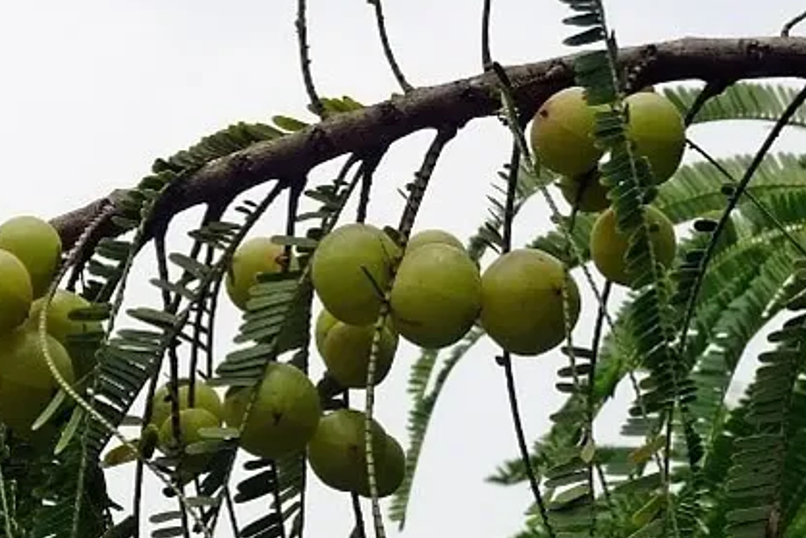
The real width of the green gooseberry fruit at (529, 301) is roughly 3.0 centimeters.
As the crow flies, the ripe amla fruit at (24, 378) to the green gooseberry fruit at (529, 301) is 14.7 centimeters.
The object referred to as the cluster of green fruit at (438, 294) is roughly 7.6 centimeters long.
